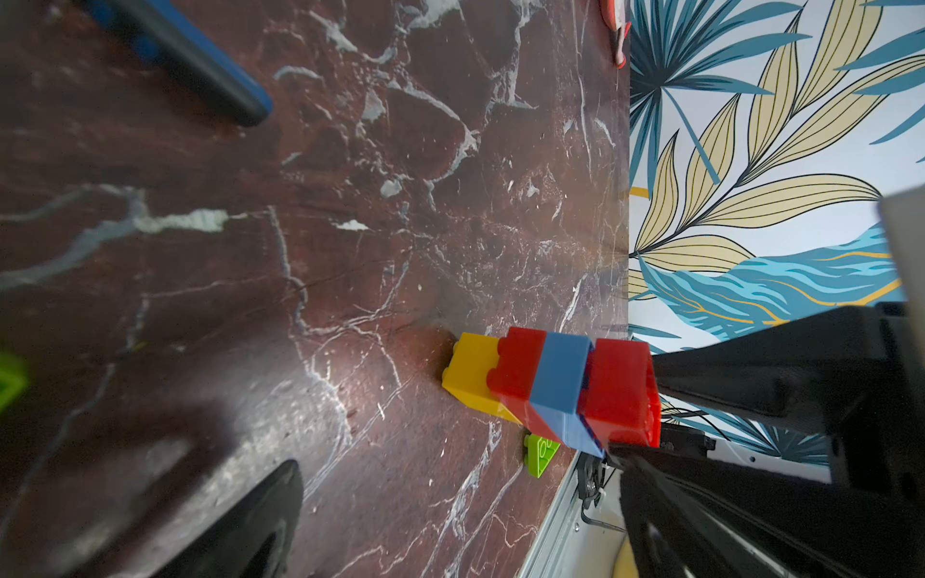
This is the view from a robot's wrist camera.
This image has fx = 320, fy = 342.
<question>From the camera's view, can you rule out the small yellow plastic brick at pixel 477,348 being to the left of the marble?</question>
<answer>yes</answer>
<question>If you stood facing the lens, would the marble be on your right compared to the blue brick at pixel 557,382?</question>
<answer>yes</answer>
<question>Would the lens need a shorter focus distance for the small yellow plastic brick at pixel 477,348 than for the marble?</question>
<answer>no</answer>
<question>Under the convention that brightness falls off with distance from the lens in a depth image, which object shows up more dimly, the marble or the small yellow plastic brick at pixel 477,348?</question>
<answer>the small yellow plastic brick</answer>
